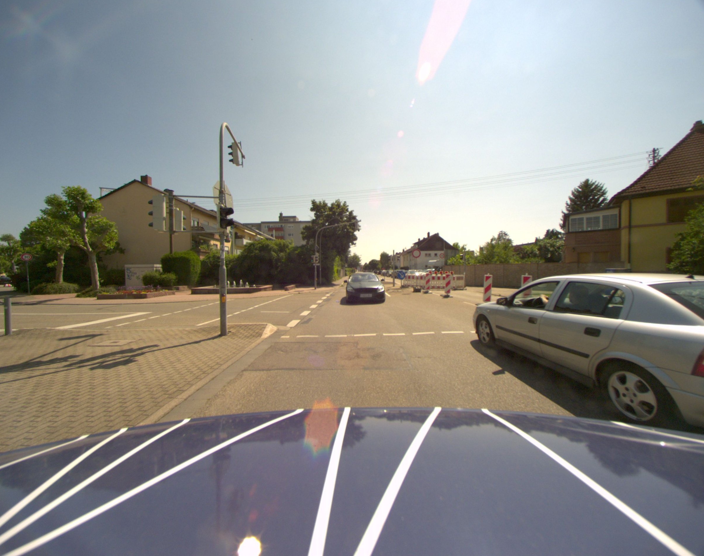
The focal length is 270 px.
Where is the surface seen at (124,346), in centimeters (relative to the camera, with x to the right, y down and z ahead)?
(-544, 164, 633)

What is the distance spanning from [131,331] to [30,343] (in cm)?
200

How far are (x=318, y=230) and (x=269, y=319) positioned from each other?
21.1 metres

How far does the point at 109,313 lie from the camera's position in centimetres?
1236

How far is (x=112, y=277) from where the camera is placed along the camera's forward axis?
26.4 metres

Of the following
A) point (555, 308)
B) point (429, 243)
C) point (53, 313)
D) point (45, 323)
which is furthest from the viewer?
point (429, 243)

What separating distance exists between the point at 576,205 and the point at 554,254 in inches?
468

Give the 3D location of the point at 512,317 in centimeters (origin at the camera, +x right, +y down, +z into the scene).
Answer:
(244, 61, 413)

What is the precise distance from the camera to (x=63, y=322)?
10052mm

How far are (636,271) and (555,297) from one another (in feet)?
71.1

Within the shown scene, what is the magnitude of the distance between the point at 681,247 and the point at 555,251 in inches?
1206

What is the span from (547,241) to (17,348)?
50821mm

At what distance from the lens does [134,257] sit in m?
30.3

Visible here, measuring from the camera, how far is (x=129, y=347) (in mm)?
6243

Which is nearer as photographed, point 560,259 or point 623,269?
point 623,269

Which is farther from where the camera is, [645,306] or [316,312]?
[316,312]

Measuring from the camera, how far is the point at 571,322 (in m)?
3.24

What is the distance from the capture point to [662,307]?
2.38 metres

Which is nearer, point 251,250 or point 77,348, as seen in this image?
point 77,348

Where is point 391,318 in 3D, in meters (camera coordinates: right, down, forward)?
(1.31, 1.39, 9.15)

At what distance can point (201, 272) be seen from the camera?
27.7 meters

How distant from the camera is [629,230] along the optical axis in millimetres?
18440

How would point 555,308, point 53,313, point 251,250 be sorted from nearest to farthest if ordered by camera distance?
point 555,308 < point 53,313 < point 251,250
